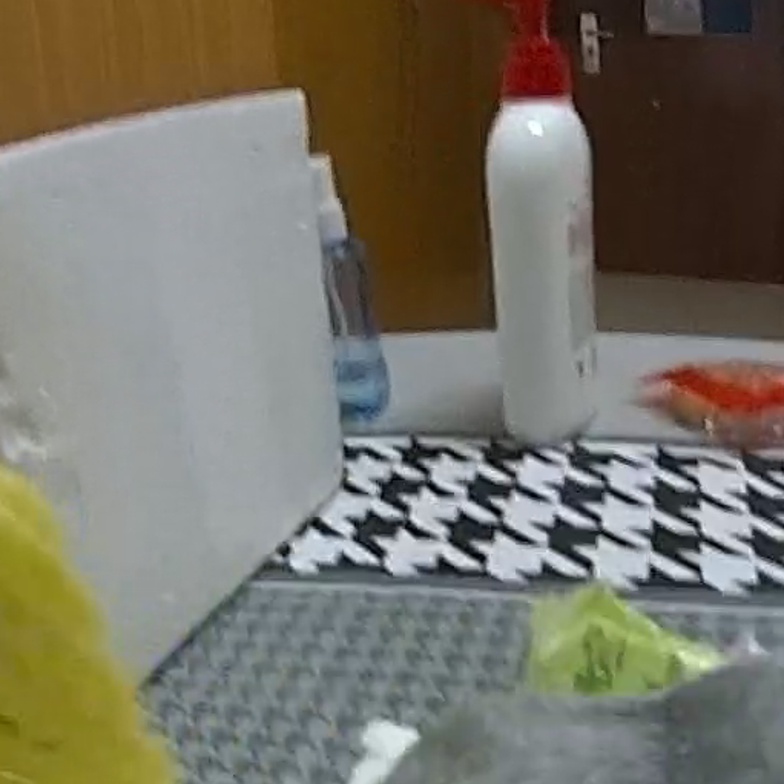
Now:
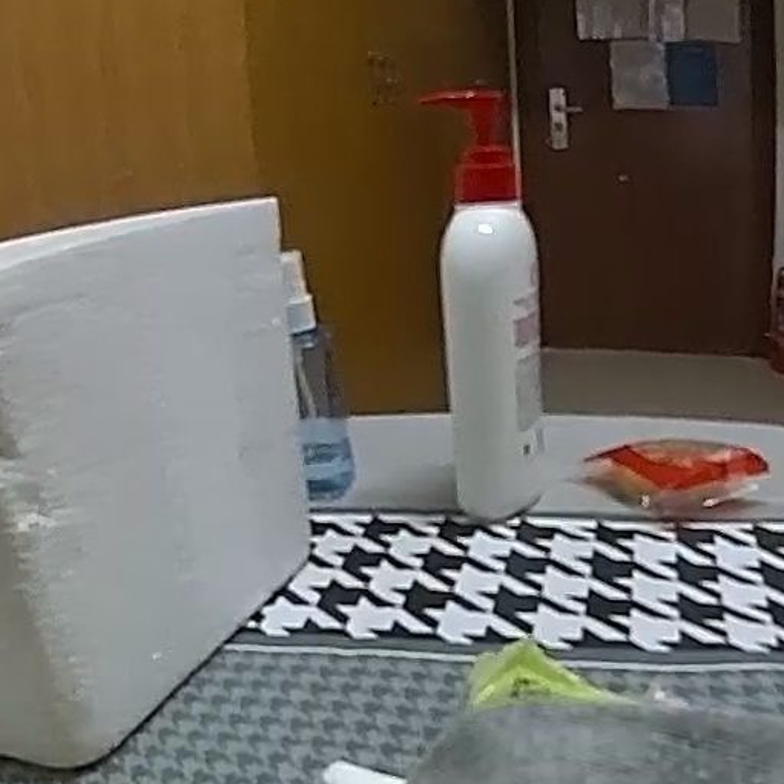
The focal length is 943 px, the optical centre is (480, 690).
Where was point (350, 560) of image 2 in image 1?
[388, 488]
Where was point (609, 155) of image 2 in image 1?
[642, 81]
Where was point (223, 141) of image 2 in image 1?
[244, 69]
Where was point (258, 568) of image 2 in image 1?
[284, 497]
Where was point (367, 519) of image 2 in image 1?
[405, 443]
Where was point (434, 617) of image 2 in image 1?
[483, 551]
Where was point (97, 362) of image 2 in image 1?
[96, 267]
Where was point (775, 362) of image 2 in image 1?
out of view
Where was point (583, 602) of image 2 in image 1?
[647, 535]
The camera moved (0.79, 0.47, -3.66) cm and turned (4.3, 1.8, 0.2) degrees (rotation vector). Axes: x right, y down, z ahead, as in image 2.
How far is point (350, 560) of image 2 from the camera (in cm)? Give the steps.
In image 1: (388, 488)
Lens distortion: small
Corrected for the turn = (388, 488) rotated by (-4.3, -1.8, -0.2) degrees = (359, 561)
Shift in x = 359 - 350 = 9 px, too small to triangulate
Depth: about 41.3 cm
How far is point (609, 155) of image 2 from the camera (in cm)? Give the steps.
In image 1: (642, 81)
Lens distortion: too large to triangulate
Depth: about 334.0 cm
